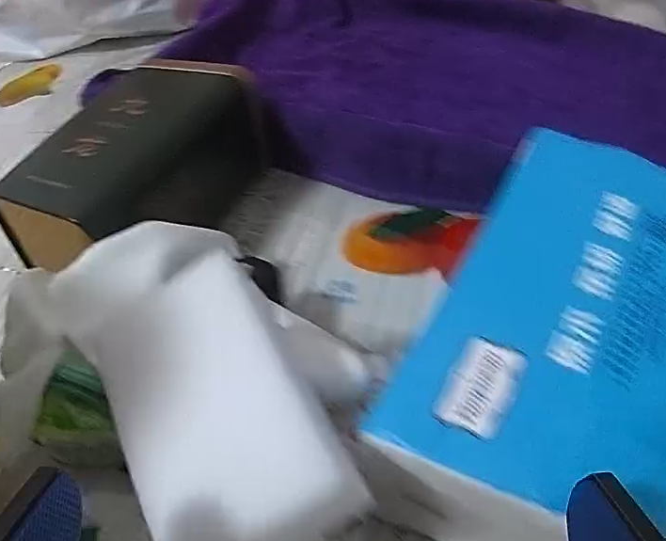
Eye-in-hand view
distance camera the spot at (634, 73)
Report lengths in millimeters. The spot at (634, 73) sits about 343 mm away.
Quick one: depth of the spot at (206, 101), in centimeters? Its depth is about 25.2 cm.
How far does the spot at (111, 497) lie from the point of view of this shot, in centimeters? Looks like 18.6 cm.
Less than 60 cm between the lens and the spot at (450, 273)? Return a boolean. true
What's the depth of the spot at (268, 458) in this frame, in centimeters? 12.6 cm.
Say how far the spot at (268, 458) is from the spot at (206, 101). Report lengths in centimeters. Just about 17.9 cm.
